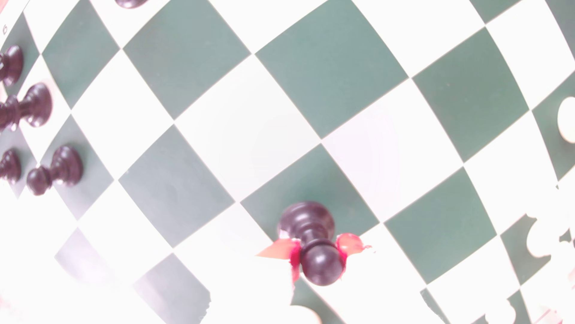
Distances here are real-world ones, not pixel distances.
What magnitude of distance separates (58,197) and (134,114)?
64 mm

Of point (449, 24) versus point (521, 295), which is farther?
point (521, 295)

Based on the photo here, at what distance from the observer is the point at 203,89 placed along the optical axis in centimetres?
12.2

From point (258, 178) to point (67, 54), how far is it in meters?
0.10

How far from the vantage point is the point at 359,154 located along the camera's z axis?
0.13 metres

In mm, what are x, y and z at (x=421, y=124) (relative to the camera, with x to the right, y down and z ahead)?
(41, -16, 122)

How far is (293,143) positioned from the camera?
126mm

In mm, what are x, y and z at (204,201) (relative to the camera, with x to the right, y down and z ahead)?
(-37, 12, 135)

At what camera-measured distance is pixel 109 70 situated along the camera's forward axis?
0.12 meters

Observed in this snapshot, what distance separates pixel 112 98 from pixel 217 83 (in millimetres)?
45

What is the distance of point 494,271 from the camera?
0.450 ft

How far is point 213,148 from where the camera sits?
0.13 m

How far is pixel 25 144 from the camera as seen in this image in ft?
0.43

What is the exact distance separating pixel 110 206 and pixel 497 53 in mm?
167

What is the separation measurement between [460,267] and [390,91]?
0.08 metres

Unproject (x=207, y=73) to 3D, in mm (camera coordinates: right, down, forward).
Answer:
(-32, -33, 120)

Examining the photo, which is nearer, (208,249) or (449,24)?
(449,24)

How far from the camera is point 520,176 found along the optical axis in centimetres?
12.5

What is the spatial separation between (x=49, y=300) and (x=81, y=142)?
122 millimetres

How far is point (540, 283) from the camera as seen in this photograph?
139 millimetres
